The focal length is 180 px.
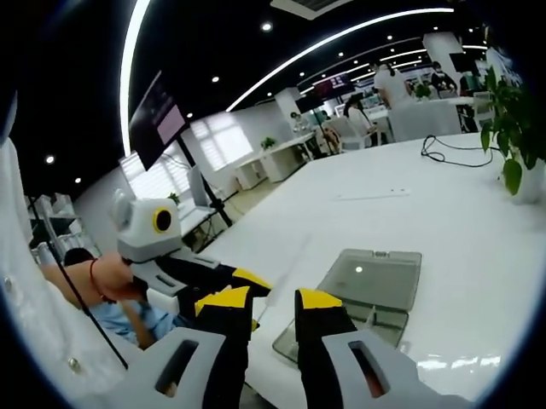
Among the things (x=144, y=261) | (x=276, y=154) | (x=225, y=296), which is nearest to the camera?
(x=225, y=296)

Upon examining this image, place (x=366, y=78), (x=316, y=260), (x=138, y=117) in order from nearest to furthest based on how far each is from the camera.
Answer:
(x=316, y=260), (x=138, y=117), (x=366, y=78)

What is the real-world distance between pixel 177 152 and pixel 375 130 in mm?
4755

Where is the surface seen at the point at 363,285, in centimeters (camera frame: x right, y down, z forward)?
(14.5, 12.4, 24.6)

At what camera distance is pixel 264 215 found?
2.595ft

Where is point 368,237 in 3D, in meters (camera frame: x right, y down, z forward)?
(0.216, 0.065, 0.370)

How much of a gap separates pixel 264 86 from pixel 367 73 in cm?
371.2

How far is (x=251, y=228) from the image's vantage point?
72.6 cm

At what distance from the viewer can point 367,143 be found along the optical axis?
1800 mm

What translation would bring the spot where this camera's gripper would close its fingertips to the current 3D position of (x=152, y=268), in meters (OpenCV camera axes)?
(-0.122, -0.003, 0.015)

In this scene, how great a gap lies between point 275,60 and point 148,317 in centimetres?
525.2

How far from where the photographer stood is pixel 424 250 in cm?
24.8

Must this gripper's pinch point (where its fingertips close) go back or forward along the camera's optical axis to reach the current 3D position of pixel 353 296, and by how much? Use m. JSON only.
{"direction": "forward", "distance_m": 0.112}

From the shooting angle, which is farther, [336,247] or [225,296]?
[336,247]

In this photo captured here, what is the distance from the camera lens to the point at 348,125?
1.771 m

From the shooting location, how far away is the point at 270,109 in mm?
6292

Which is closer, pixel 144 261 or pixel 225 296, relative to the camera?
pixel 225 296

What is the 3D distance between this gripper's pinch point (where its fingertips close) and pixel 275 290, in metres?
0.272

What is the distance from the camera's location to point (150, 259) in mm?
153

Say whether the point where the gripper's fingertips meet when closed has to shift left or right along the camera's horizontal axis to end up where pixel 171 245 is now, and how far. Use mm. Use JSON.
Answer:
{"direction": "left", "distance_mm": 122}

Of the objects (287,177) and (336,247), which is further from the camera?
(287,177)

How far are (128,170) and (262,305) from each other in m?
5.210

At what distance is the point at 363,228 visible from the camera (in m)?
0.403

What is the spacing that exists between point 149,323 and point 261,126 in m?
6.458

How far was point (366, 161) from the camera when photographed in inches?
30.65

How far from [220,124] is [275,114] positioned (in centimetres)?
238.2

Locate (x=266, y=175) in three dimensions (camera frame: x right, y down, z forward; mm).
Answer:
(-196, -943, 5108)
